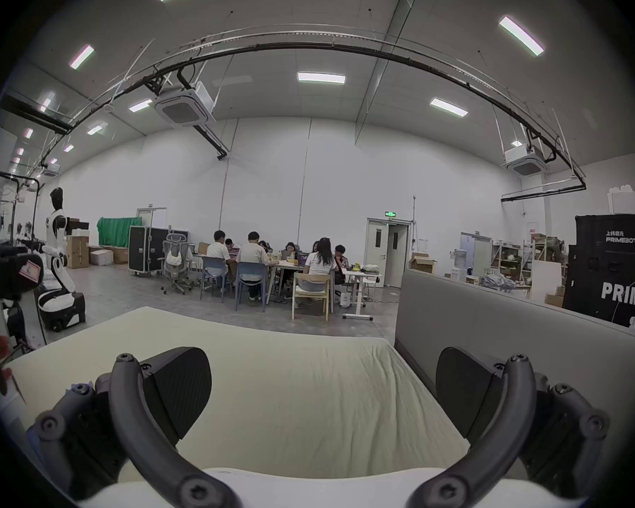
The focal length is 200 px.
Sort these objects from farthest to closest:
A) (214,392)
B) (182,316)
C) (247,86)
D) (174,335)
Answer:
(247,86) → (182,316) → (174,335) → (214,392)

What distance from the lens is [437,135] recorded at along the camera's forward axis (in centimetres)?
565.5

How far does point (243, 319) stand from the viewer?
2.701m

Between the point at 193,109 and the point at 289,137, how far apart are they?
390.7 cm

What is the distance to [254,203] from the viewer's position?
6010 millimetres

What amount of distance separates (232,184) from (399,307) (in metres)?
6.347

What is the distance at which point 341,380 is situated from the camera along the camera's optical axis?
2.670 feet

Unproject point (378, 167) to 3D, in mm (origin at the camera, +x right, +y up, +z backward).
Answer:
(1982, 2852, -6053)

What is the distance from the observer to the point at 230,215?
6006 millimetres

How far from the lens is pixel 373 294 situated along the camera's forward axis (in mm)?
5220

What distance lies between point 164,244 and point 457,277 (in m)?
6.308

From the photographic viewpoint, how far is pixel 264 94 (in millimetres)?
4688

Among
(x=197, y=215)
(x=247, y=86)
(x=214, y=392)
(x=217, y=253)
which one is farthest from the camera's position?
(x=197, y=215)

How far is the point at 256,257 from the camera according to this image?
10.388ft

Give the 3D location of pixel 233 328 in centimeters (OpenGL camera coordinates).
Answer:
(-59.1, -52.0, -127.6)

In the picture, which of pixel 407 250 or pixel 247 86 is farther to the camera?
pixel 407 250

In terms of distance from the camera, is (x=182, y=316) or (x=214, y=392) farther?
(x=182, y=316)

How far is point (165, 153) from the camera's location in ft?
19.004

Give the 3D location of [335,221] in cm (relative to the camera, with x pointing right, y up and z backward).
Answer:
(55.6, 98.1, -610.0)

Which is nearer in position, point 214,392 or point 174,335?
point 214,392

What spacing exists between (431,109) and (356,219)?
14.071 ft

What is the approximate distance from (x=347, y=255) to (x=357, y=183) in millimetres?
2324

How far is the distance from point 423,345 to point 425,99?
6284 millimetres
